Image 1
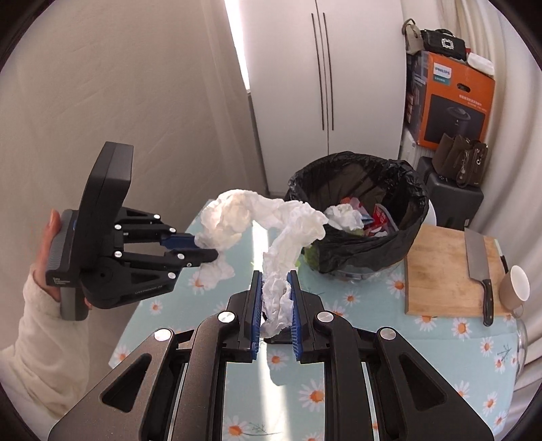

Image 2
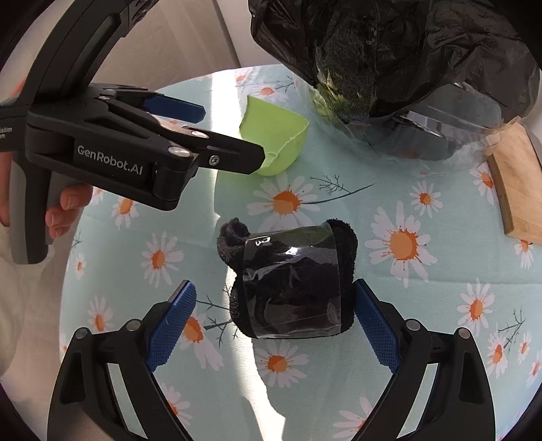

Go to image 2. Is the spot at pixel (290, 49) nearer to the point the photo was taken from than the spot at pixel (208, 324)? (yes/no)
yes

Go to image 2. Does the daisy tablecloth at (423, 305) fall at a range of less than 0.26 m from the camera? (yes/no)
yes

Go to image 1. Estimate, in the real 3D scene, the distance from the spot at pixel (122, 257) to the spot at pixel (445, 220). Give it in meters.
1.252 m

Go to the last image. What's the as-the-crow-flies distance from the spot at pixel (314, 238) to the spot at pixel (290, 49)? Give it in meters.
0.125 m

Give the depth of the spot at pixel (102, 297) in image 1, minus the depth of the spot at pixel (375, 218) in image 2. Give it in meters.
-0.046 m

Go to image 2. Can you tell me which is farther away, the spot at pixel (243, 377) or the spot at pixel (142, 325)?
the spot at pixel (243, 377)

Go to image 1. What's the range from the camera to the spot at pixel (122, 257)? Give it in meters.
0.143 m

